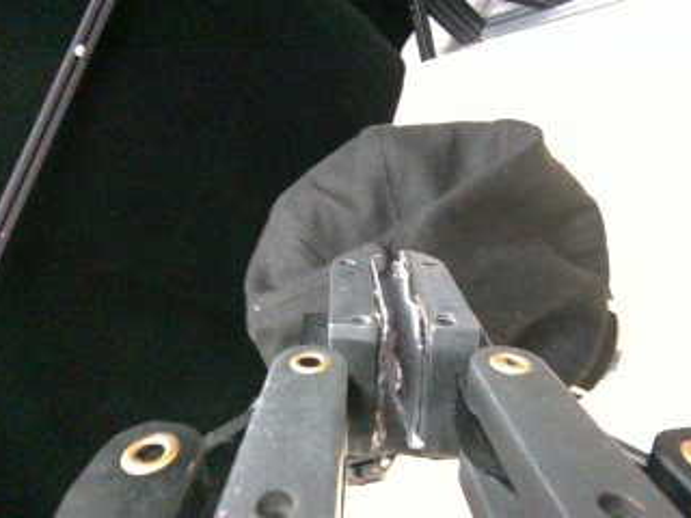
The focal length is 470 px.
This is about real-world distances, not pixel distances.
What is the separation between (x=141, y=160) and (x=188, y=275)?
0.953 feet

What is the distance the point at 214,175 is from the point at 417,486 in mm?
881

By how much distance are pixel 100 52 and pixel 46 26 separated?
99 mm

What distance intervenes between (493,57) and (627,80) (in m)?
0.20

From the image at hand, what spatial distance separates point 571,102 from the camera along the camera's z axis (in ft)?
1.56

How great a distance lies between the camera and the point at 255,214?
1204 millimetres

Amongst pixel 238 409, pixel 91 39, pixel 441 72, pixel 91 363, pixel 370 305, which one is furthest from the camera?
pixel 238 409

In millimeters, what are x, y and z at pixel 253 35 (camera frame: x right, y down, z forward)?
(-220, -537, 1121)

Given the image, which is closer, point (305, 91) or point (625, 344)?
point (625, 344)

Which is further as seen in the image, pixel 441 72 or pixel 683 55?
pixel 441 72

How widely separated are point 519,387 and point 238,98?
1.17 metres

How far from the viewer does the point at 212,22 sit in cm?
107.0

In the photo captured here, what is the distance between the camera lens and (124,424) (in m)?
1.17

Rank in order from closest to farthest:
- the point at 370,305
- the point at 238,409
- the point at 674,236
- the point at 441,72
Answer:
the point at 370,305, the point at 674,236, the point at 441,72, the point at 238,409

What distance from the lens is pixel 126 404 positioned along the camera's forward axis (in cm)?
115.4

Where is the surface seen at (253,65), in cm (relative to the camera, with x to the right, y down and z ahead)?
(-22.2, -46.8, 113.2)

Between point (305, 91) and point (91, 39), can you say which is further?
point (305, 91)

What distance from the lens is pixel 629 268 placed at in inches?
15.02

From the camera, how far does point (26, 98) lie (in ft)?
2.98

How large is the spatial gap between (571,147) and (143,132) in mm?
899

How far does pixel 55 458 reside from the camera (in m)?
1.10

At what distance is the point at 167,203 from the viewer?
1.09 m

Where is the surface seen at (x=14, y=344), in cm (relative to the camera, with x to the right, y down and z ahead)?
(-71.3, 18.4, 99.8)
